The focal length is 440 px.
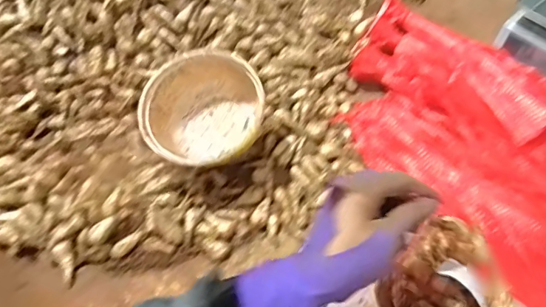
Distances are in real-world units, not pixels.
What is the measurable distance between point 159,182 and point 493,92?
54.5cm

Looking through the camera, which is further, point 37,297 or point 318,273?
point 37,297

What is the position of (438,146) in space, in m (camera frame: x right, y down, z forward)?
(0.270, -0.011, 0.679)

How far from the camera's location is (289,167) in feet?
2.248

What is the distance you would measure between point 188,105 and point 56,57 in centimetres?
26.3

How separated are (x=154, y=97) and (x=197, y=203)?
16.9 centimetres

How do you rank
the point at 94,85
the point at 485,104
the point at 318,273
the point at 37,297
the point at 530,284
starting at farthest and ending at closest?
1. the point at 94,85
2. the point at 485,104
3. the point at 37,297
4. the point at 530,284
5. the point at 318,273

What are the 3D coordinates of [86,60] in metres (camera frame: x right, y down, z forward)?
(-0.306, -0.158, 0.791)

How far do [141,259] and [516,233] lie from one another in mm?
520

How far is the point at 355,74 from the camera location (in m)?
0.768

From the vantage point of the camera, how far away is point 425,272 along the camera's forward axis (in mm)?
395

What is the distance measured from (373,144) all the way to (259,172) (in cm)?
18.3

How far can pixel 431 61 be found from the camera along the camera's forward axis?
0.728 meters

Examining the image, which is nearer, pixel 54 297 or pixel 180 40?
pixel 54 297

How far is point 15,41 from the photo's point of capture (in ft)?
2.660

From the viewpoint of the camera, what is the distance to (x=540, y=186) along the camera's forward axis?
622 mm

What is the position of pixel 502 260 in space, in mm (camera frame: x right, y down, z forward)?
(312, 148, 560)

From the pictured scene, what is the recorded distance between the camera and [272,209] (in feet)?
2.145

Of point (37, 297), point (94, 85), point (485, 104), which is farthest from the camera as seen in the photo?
point (94, 85)

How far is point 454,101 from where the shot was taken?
0.700 m

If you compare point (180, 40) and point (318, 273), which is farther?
point (180, 40)

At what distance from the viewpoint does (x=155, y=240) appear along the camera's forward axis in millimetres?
631

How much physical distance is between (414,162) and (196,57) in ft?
1.203
